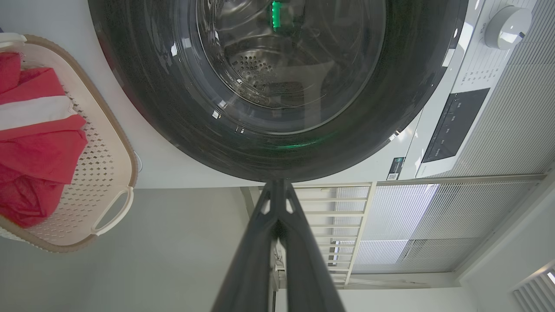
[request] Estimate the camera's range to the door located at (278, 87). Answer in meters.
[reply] Roughly 0.369m.
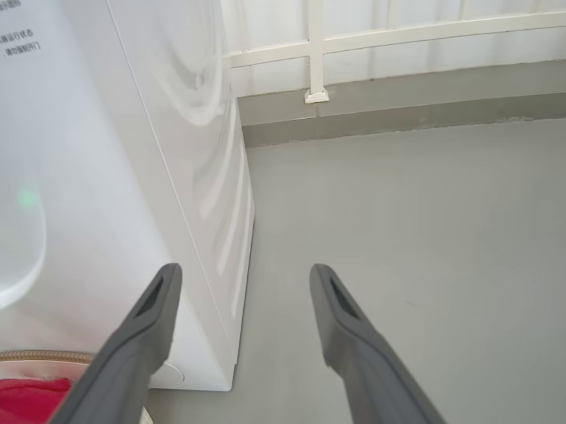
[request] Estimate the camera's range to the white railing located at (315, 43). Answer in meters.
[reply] Roughly 0.896m.
